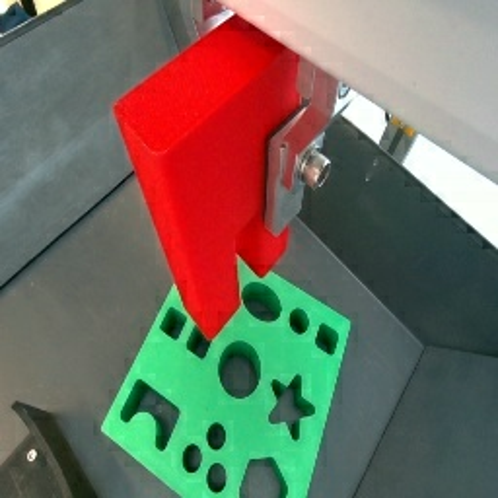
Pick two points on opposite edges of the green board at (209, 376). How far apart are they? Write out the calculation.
Physical size ≈ 23.0 cm
Opposite edges: (143, 343), (321, 432)
Size in the image = √((321 - 143)² + (432 - 343)²) = 199 px
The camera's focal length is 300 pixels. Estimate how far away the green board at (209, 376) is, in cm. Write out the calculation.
Distance from the camera = focal length × physical size / size in the image = 300 × 23.0 / 199 = 34.7 cm
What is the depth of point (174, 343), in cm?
38.3
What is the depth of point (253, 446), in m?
0.345
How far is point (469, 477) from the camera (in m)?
0.318
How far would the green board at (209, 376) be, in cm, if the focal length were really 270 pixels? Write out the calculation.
Distance from the camera = focal length × physical size / size in the image = 270 × 23.0 / 199 = 31.2 cm
